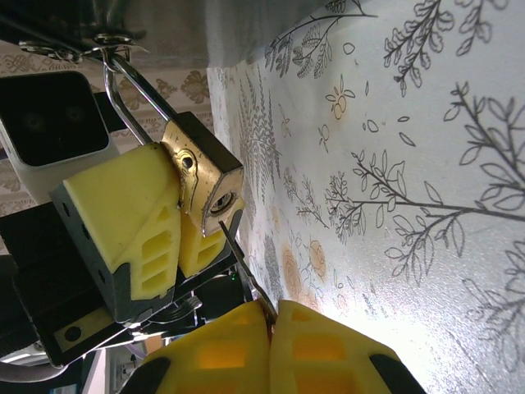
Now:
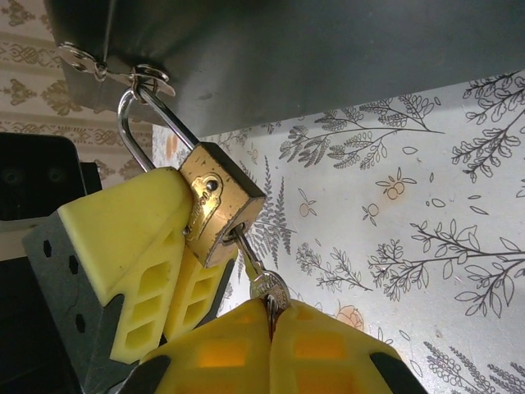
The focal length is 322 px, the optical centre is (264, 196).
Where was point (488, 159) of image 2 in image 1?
[418, 57]
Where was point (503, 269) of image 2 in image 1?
[425, 226]
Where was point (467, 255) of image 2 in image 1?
[395, 201]
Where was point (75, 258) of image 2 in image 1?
moved
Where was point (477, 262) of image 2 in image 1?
[403, 212]
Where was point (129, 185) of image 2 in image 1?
moved
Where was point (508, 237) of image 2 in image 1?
[432, 182]
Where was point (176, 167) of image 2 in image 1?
[218, 80]
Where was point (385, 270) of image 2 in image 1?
[335, 207]
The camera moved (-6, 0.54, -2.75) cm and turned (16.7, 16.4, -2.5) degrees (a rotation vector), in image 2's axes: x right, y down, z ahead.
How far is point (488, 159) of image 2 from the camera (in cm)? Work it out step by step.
Same point in image 1: (418, 57)
Lens distortion: small
With the camera's turn undone = (418, 57) rotated by (-16.7, -16.4, 2.5) degrees = (312, 170)
Parallax in x = 312 - 488 = -176 px
Pixels from centre = 312 - 264 = 48 px
Depth = (focal length · move right - pixels from centre · move ahead) / parallax = (322 · (-6) - 48 · (-2.75)) / (-176) = (-1932 - (-132)) / (-176) = -1800 / (-176) = 10.2 cm
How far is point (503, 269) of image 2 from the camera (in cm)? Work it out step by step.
Same point in image 1: (425, 226)
Lens distortion: small
With the camera's turn undone = (425, 226) rotated by (-16.7, -16.4, 2.5) degrees = (325, 324)
Parallax in x = 325 - 503 = -178 px
Pixels from centre = 325 - 264 = 61 px
Depth = (focal length · move right - pixels from centre · move ahead) / parallax = (322 · (-6) - 61 · (-2.75)) / (-178) = (-1932 - (-167.75)) / (-178) = -1764.25 / (-178) = 9.9 cm
